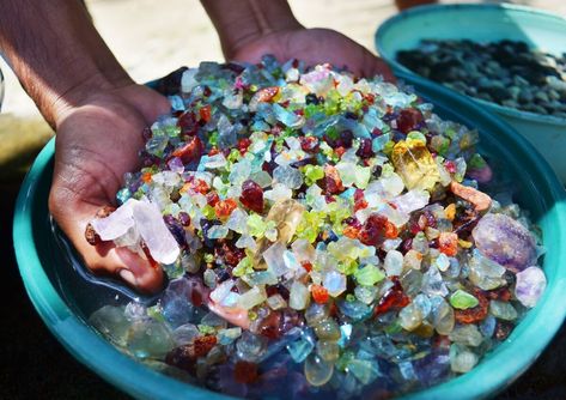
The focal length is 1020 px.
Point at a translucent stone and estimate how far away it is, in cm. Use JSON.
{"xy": [505, 242], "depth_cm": 72.8}
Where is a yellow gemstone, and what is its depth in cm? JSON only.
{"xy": [415, 164], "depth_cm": 76.0}
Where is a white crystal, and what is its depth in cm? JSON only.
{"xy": [156, 232], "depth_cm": 71.8}
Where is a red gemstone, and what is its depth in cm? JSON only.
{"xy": [393, 300], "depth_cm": 68.9}
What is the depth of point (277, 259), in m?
0.70
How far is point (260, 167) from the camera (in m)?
0.76
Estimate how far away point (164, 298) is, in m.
0.72
